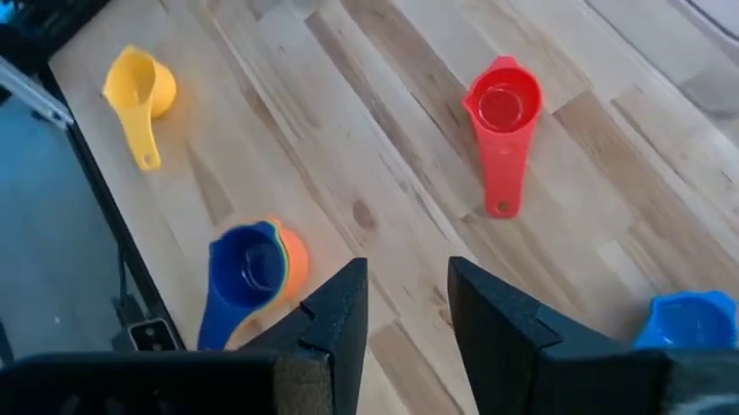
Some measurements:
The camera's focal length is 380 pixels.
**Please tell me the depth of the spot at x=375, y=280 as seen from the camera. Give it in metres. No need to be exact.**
0.36

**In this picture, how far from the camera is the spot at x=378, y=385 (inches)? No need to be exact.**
14

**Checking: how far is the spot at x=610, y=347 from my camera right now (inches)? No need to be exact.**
2

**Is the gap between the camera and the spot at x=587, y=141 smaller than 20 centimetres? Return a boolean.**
False

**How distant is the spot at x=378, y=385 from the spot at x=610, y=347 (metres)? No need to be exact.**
0.33

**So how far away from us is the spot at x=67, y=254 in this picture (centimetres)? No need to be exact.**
47

